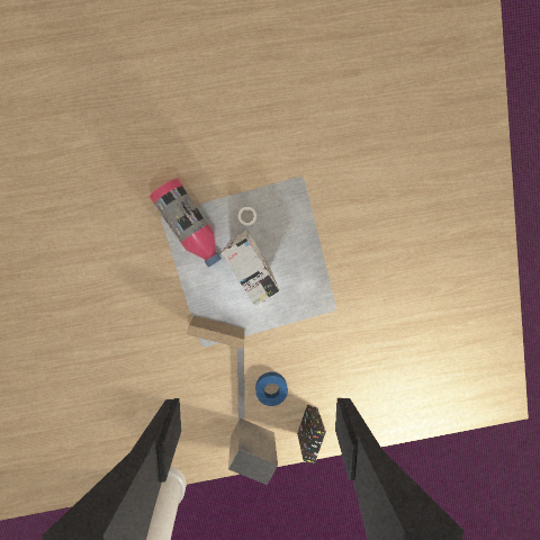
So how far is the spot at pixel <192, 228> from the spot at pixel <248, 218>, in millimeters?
113 mm.
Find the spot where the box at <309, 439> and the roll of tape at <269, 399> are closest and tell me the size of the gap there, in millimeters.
53 mm.
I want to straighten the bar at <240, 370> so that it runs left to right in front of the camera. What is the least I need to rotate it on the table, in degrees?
90°.
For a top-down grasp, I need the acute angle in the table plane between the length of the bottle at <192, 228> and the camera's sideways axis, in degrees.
57°.
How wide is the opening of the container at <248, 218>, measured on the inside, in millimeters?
25 mm.
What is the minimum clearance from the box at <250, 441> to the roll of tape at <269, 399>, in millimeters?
56 mm.
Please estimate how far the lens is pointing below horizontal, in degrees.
81°.
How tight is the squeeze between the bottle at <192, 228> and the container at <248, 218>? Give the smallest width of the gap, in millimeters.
51 mm.
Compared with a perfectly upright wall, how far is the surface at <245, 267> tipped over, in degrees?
90°.
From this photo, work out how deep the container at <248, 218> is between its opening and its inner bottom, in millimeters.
16 mm.
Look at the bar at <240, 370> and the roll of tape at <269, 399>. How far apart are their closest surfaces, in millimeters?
23 mm.
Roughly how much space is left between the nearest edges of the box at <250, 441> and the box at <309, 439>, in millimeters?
48 mm.
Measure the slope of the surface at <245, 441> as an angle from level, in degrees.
90°.
